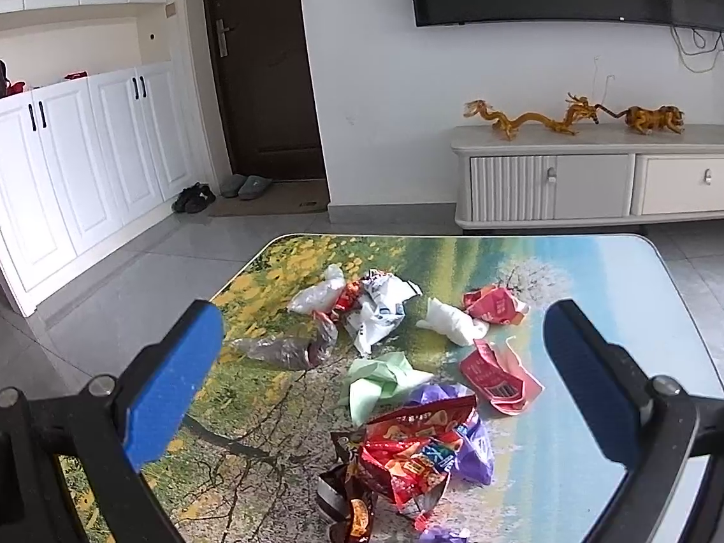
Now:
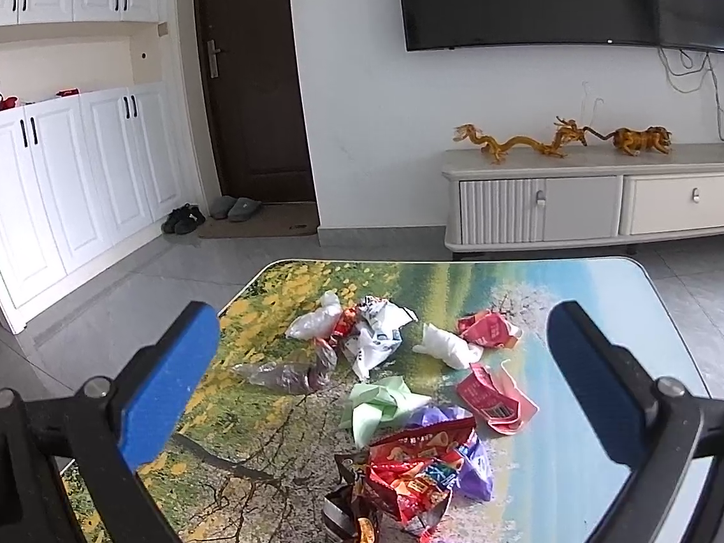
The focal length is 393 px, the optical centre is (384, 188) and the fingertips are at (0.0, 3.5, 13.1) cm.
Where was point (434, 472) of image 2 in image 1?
[431, 453]
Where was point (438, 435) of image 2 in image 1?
[437, 413]
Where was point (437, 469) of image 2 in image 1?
[434, 449]
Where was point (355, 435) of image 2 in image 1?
[353, 413]
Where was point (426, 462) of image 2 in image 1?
[422, 442]
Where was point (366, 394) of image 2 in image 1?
[363, 369]
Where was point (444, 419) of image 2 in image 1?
[444, 397]
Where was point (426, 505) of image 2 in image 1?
[423, 487]
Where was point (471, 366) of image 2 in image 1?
[475, 342]
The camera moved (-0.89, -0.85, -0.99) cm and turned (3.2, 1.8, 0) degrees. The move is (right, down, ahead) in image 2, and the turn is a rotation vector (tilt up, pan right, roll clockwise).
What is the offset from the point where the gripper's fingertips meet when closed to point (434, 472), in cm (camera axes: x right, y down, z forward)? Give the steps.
In image 1: (431, 453)
Lens distortion: too large to triangulate
Depth ≈ 20.0 cm
Right of the camera ≈ 3.2 cm
Down from the camera ≈ 18.0 cm
Offset = (right, down, depth) − fingertips = (3.2, 18.0, 20.0) − (0.0, 3.5, 13.1) = (3.2, 14.5, 6.9) cm
Between the fingers? no
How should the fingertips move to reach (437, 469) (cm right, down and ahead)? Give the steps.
In image 1: (434, 449)
Lens distortion: too large to triangulate
Depth ≈ 20.0 cm
Right of the camera ≈ 3.4 cm
Down from the camera ≈ 17.7 cm
Offset = (right, down, depth) − fingertips = (3.4, 17.7, 20.0) − (0.0, 3.5, 13.1) = (3.4, 14.2, 6.9) cm
Between the fingers? no
